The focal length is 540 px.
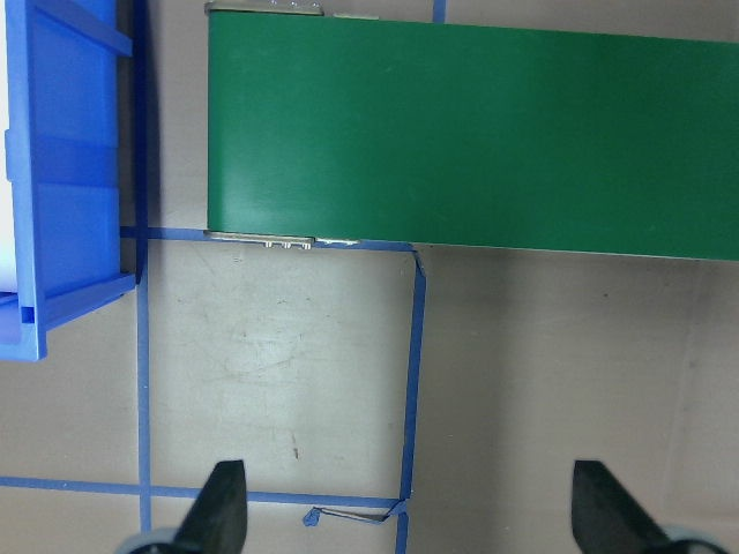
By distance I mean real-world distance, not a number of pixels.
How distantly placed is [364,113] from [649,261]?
10.79 inches

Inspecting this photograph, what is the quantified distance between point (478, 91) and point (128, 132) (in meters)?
0.28

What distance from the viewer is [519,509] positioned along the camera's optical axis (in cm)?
49.3

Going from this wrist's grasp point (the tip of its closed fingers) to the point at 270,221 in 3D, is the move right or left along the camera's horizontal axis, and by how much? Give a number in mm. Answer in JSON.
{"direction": "left", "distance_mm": 85}

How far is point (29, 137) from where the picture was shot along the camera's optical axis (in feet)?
1.02

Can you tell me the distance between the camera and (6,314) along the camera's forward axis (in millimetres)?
387

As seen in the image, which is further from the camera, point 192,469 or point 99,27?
point 192,469

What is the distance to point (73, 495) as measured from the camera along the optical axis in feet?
1.61

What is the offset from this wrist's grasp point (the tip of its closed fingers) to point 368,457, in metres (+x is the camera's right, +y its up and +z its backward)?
(-0.016, -0.104, -0.324)

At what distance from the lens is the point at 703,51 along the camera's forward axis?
1.193 ft

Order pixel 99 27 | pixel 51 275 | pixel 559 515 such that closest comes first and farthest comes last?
1. pixel 51 275
2. pixel 99 27
3. pixel 559 515

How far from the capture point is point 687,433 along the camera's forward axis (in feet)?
1.58

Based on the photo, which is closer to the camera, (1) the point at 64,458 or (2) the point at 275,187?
(2) the point at 275,187

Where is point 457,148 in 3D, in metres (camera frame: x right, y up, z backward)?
(0.060, 0.092, -0.375)

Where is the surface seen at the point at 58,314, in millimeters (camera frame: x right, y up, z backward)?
(-204, -23, -347)

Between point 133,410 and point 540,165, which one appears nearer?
point 540,165

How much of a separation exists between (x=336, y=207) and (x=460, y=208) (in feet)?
0.29

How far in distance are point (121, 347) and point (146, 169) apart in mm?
157

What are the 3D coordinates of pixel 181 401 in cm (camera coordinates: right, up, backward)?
(-17.0, -10.9, -47.7)

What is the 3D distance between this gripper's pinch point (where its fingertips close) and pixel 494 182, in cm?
26.3

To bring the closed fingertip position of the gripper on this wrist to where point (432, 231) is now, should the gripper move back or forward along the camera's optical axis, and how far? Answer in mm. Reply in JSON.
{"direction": "forward", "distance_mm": 223}

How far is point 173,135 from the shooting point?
17.29 inches

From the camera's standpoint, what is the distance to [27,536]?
499mm

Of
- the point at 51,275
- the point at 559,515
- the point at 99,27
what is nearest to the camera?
the point at 51,275

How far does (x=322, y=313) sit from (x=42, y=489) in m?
0.31

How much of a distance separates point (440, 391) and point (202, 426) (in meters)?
0.21

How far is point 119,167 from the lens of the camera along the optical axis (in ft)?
1.45
